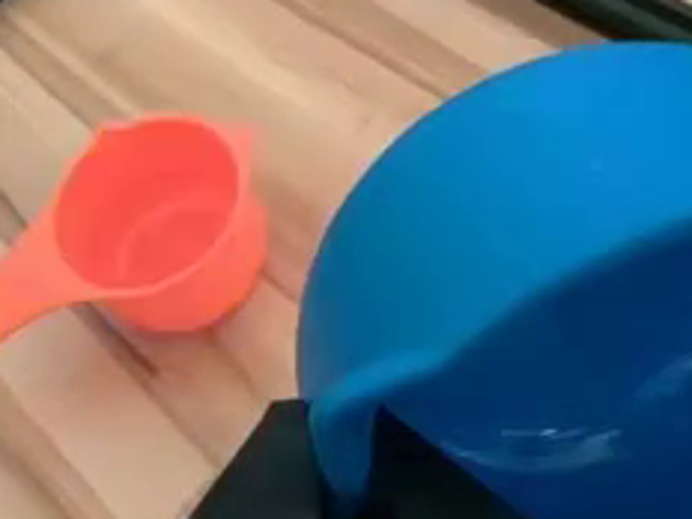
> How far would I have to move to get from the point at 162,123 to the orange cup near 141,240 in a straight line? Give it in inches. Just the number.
2.1
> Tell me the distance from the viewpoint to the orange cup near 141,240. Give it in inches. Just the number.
16.4
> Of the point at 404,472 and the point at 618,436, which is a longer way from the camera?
point at 618,436
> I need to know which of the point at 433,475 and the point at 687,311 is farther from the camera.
point at 687,311
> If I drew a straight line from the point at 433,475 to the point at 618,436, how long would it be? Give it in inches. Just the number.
3.1
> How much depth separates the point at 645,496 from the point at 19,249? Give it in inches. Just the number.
9.0
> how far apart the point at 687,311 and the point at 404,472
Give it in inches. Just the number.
3.0
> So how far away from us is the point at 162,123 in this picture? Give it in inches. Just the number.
15.6
